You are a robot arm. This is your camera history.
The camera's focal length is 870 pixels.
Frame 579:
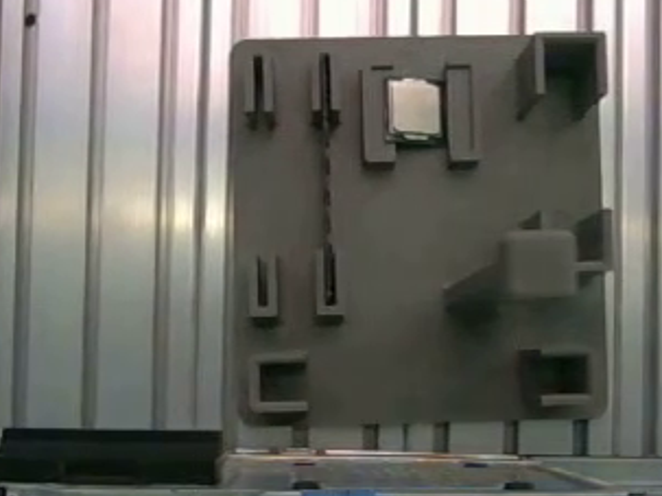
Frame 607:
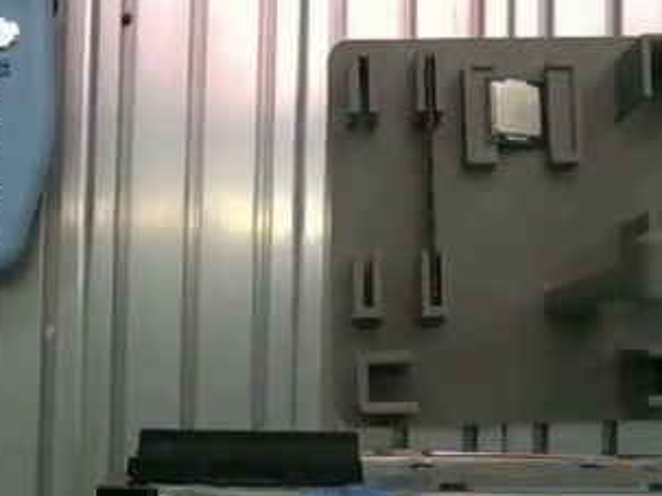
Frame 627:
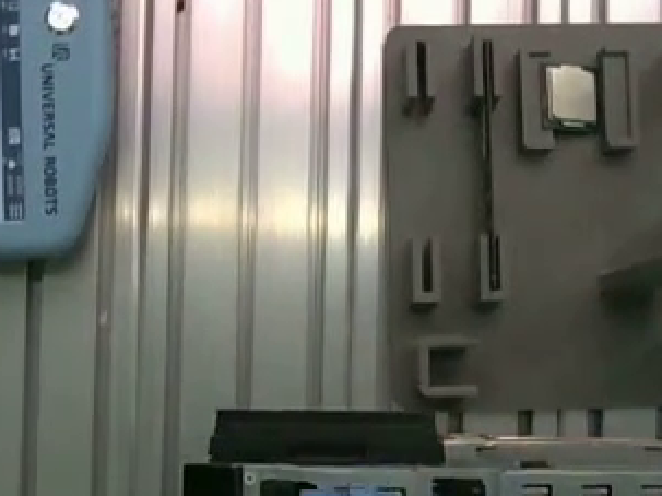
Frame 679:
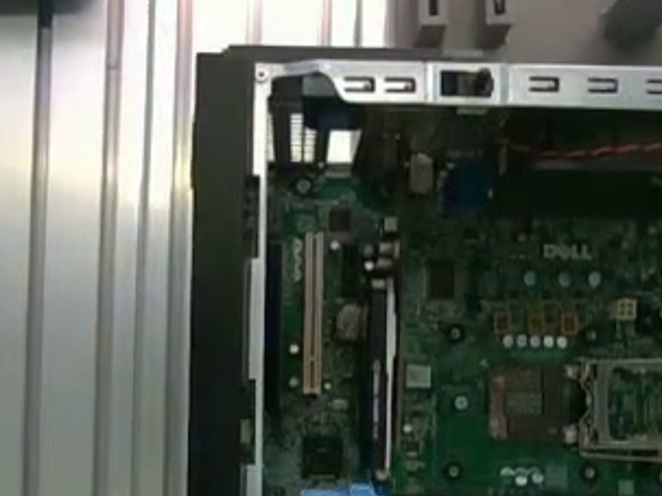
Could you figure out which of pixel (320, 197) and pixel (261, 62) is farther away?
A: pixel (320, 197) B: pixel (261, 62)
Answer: A
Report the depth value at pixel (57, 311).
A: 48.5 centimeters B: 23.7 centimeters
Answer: A
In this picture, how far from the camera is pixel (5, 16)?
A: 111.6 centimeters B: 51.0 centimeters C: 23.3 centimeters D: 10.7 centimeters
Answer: B
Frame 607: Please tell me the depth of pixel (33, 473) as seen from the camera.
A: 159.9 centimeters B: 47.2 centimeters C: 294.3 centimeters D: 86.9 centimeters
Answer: B
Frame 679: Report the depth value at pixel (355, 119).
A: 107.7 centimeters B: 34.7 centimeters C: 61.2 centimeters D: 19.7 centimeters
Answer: B
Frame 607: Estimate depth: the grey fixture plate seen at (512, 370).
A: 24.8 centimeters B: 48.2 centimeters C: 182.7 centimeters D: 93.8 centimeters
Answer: B
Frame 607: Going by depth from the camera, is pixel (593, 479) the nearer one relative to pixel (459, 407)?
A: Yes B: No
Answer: A
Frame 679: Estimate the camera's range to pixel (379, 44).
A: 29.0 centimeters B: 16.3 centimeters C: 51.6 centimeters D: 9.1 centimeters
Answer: C
